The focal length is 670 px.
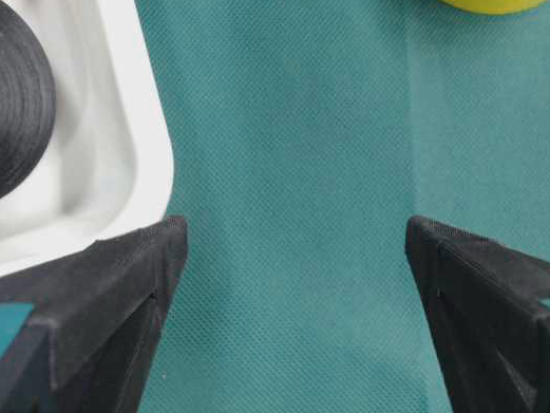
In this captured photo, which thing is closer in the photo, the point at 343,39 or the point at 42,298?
the point at 42,298

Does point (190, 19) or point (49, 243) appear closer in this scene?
point (49, 243)

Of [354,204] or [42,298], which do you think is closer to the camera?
[42,298]

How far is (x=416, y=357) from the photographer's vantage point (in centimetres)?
21.9

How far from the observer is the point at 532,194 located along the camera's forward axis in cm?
22.7

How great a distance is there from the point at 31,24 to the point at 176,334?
0.114m

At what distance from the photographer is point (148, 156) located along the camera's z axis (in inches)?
7.17

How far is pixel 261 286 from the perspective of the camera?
0.720 ft

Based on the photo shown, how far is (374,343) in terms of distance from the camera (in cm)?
21.9

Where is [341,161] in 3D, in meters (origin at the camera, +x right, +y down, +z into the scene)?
(0.022, -0.015, 0.225)

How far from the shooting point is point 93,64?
219 mm

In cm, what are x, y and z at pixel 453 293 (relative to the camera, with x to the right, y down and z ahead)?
(3.4, 1.6, 12.6)

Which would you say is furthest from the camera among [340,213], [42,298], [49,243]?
[340,213]

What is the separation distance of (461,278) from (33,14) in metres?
0.174

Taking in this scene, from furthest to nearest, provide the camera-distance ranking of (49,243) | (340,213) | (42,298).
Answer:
1. (340,213)
2. (49,243)
3. (42,298)

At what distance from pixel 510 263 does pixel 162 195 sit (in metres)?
0.097

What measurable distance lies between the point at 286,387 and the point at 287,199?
0.061 metres

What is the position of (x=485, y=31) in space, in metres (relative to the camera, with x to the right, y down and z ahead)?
(0.073, -0.061, 0.233)

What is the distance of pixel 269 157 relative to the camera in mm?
225

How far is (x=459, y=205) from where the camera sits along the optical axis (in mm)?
226

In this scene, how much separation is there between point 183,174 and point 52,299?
0.396ft

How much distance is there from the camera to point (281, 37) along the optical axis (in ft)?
0.753
